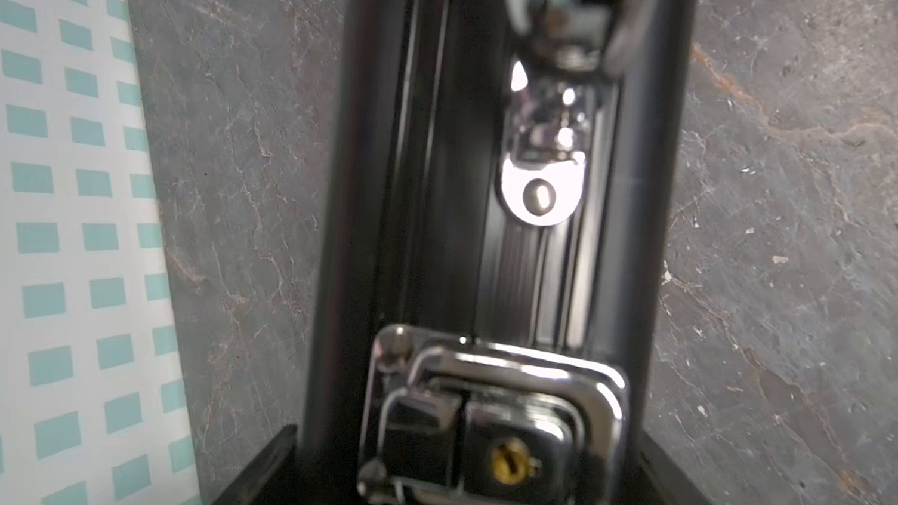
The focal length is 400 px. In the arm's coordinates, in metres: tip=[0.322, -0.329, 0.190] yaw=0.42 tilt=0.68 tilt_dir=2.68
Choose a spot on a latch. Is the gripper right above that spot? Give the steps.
Latch: at (491, 431)
Spot straight below the gripper: (461, 446)
Gap right in the image ≈ 0.019 m
Gap up in the image ≈ 0.018 m
Image right, in the arm's axes = (cos(yaw), sin(yaw)) = (cos(0.42), sin(0.42)) = (0.913, 0.408)
Image up, in the arm's axes = (-sin(yaw), cos(yaw)) = (-0.408, 0.913)
Move = gap right × image right + gap up × image up = 0.019 × (0.913, 0.408) + 0.018 × (-0.408, 0.913) = (0.010, 0.024) m
New position = tip + move = (0.322, -0.329) + (0.010, 0.024) = (0.332, -0.305) m
Distance to move = √(0.010² + 0.024²) = 0.026 m
Lined up (within 0.02 m)? 0.026 ≥ 0.02, so no
